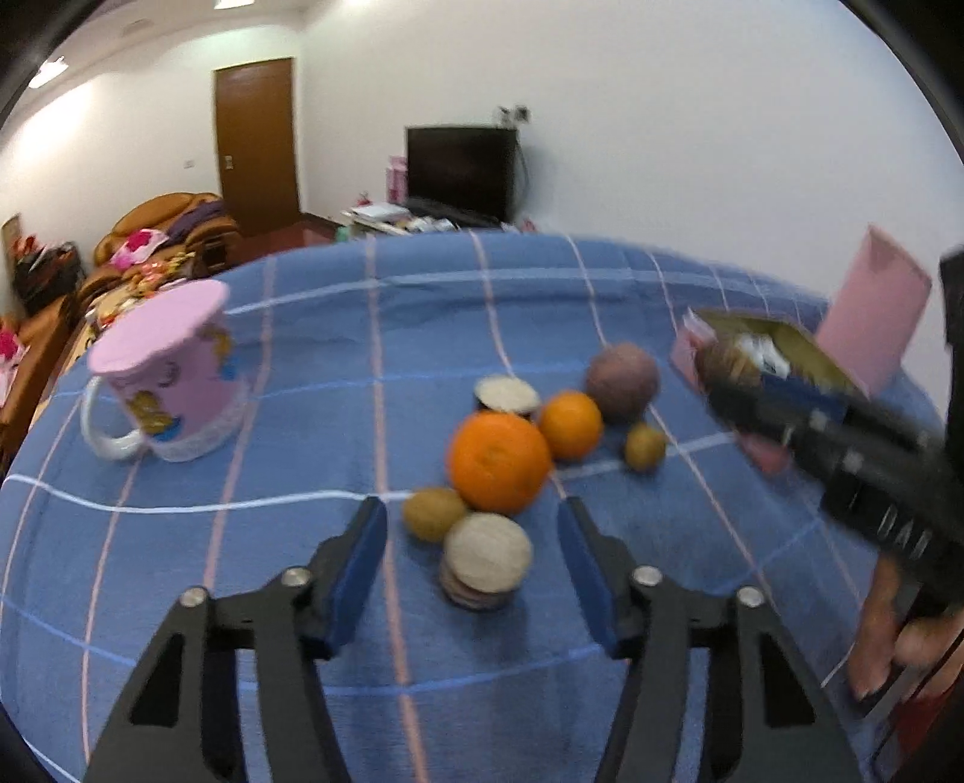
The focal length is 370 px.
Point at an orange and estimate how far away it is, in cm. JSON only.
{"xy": [500, 463], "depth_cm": 15.4}
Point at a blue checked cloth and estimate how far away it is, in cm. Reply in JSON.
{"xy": [366, 344], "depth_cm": 26.2}
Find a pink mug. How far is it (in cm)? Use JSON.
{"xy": [165, 357], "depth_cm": 13.8}
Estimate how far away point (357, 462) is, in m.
0.19
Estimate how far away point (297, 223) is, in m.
3.52
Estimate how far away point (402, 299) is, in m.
0.27
